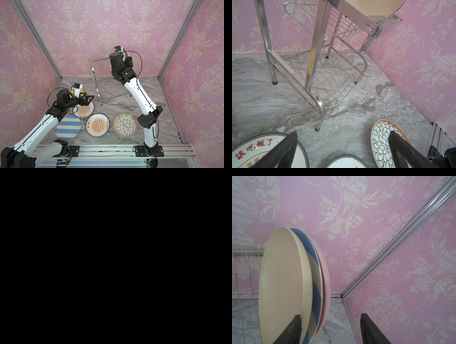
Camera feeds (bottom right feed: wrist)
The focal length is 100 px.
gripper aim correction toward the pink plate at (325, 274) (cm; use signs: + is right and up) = (-0.5, +1.2)
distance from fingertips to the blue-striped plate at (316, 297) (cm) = 4.0
